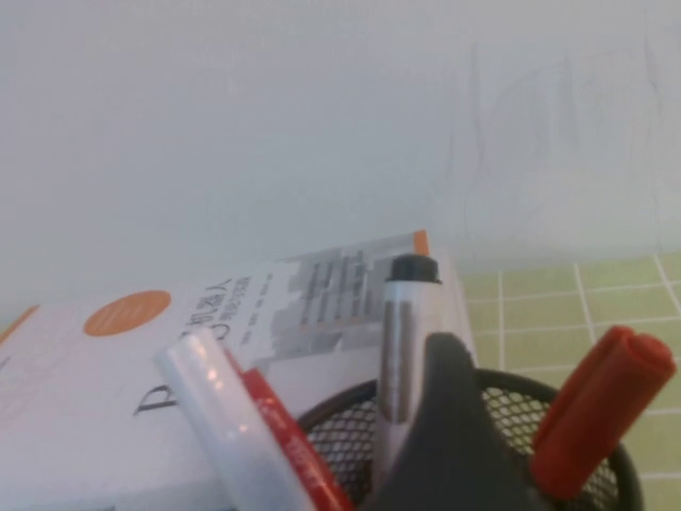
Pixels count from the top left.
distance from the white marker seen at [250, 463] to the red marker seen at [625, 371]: 3.3 inches
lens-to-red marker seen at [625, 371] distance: 5.3 inches
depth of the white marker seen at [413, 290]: 7.1 inches
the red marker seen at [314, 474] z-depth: 6.2 inches
